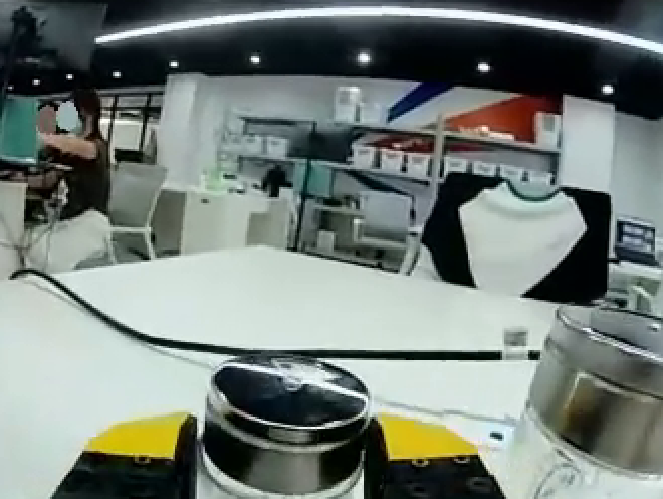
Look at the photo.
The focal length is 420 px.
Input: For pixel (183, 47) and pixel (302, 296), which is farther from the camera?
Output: Looks like pixel (183, 47).
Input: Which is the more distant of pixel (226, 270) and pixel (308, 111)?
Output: That would be pixel (308, 111).
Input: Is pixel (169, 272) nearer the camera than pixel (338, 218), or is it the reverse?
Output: pixel (169, 272)
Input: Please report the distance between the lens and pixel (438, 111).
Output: Maybe 5.01 m.
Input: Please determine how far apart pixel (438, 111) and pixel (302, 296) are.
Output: The distance is about 4.97 m.
